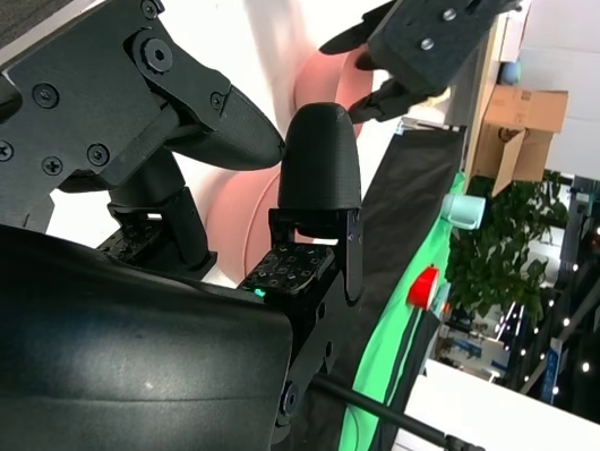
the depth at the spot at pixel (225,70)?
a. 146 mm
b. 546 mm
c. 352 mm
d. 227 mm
c. 352 mm
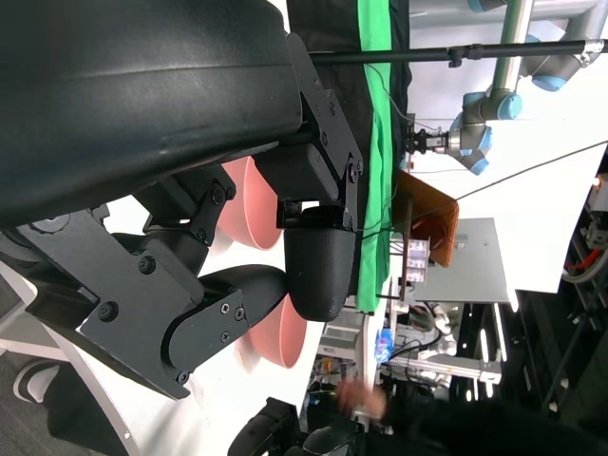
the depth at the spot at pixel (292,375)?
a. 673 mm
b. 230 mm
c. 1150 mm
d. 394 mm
a. 673 mm
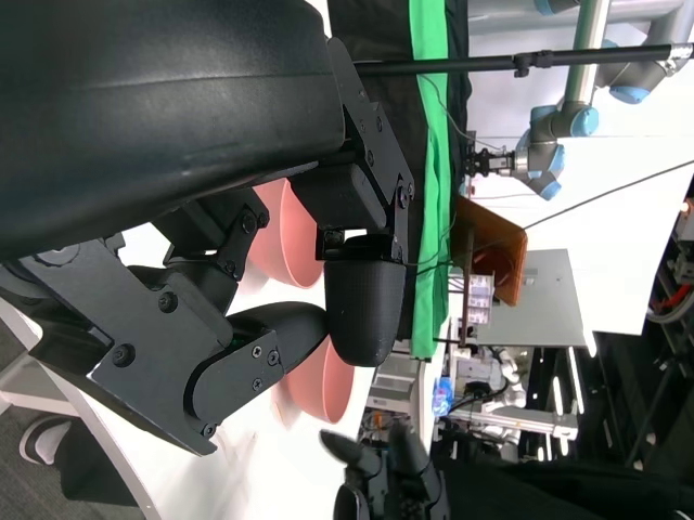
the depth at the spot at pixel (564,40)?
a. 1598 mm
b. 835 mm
a. 1598 mm
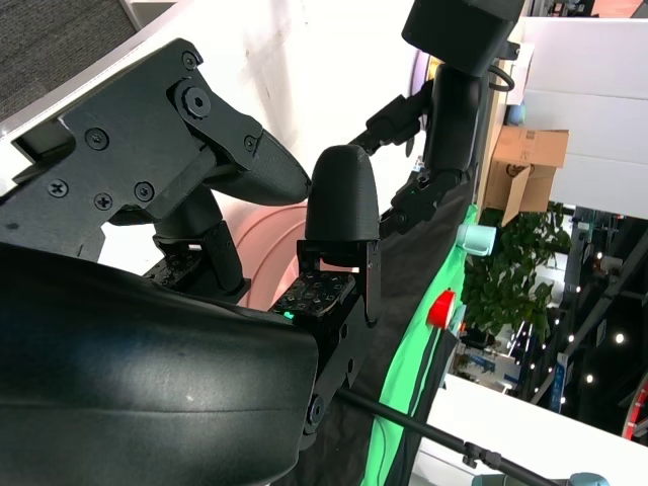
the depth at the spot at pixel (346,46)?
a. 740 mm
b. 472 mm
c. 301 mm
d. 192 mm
b. 472 mm
